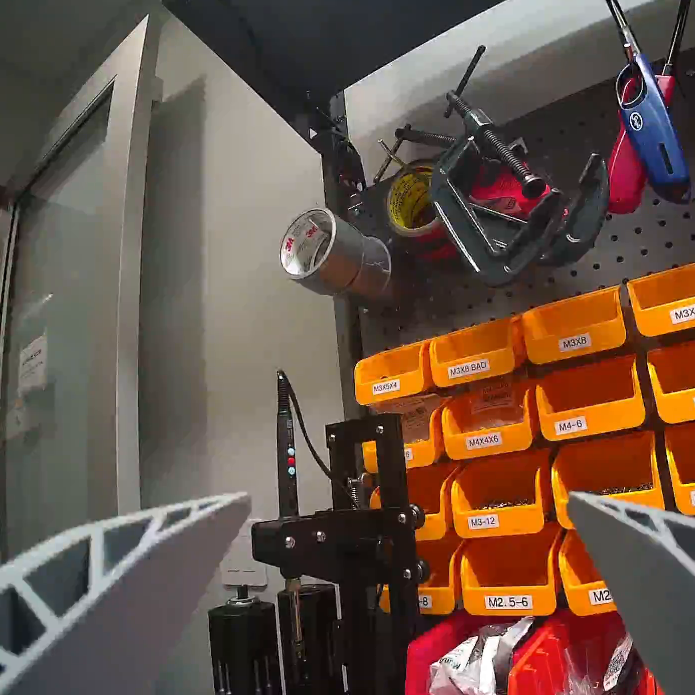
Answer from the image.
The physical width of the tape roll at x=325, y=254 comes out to eight centimetres.
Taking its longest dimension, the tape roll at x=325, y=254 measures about fourteen centimetres.
